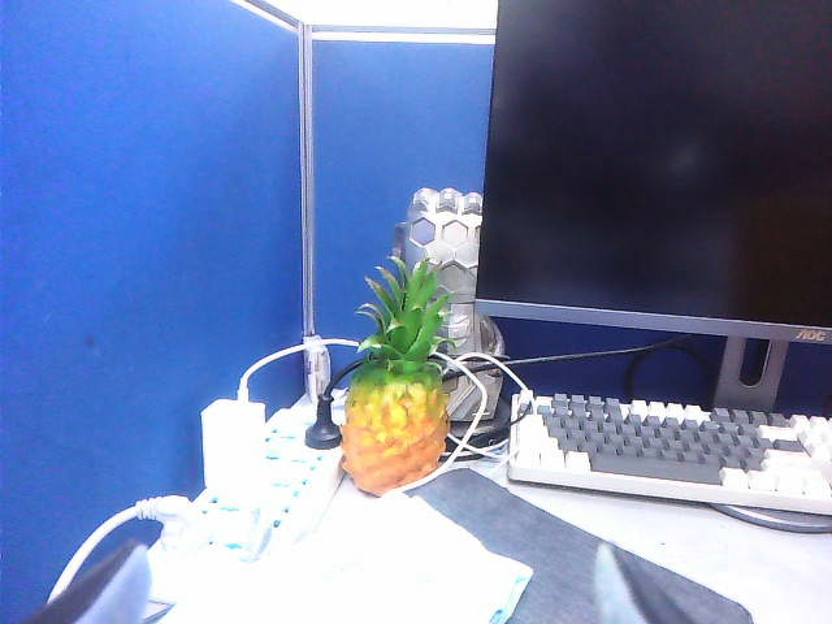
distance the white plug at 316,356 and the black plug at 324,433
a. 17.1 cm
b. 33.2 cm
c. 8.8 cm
a
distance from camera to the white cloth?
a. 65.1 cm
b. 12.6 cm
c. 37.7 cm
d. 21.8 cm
c
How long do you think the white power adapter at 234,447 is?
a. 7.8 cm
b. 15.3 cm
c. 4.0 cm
a
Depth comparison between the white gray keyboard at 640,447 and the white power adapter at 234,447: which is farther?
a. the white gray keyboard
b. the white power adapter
a
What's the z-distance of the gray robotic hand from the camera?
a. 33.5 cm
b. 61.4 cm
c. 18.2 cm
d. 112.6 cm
b
